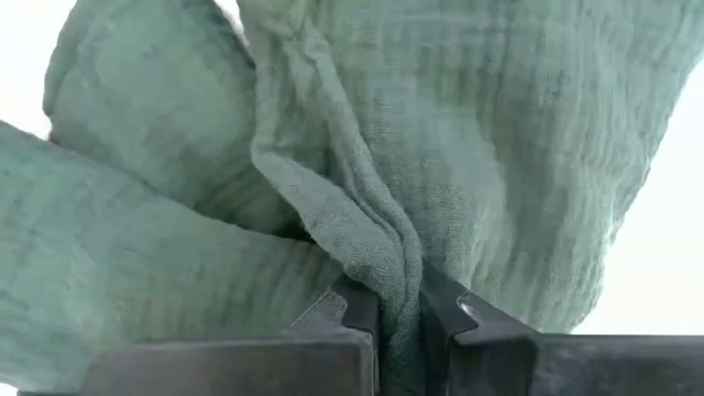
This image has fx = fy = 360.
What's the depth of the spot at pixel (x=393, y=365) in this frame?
80 mm

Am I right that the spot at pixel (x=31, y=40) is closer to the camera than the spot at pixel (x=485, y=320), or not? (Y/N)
N

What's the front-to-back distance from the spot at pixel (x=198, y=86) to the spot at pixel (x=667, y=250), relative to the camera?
63 mm

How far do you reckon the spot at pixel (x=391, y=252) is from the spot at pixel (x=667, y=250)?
182 mm

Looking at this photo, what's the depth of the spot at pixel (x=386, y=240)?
86 mm

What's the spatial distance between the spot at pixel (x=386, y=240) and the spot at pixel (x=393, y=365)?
28 mm

